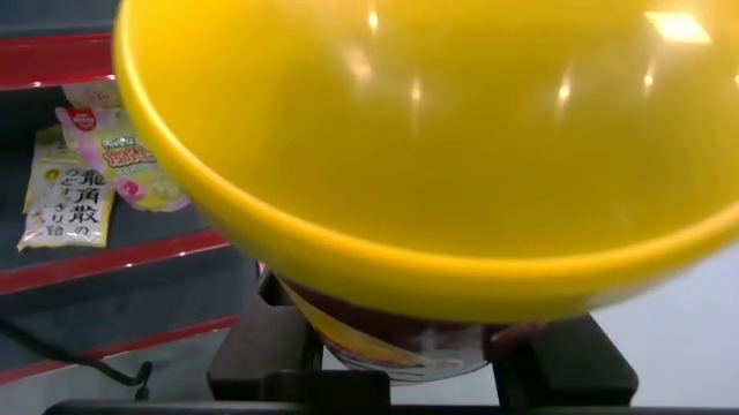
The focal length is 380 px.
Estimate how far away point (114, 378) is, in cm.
98.8
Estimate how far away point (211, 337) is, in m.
1.112
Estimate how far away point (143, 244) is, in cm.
67.9
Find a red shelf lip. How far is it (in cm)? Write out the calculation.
Position in the image: (50, 61)
Endpoints: (54, 37), (57, 84)
Span in pixels = √((57 - 54)² + (84 - 37)²) = 47 px
True span ≈ 4.1 cm
Distance from the camera = focal length × true span / span in pixels = 380 × 4.1 / 47 = 33.1 cm
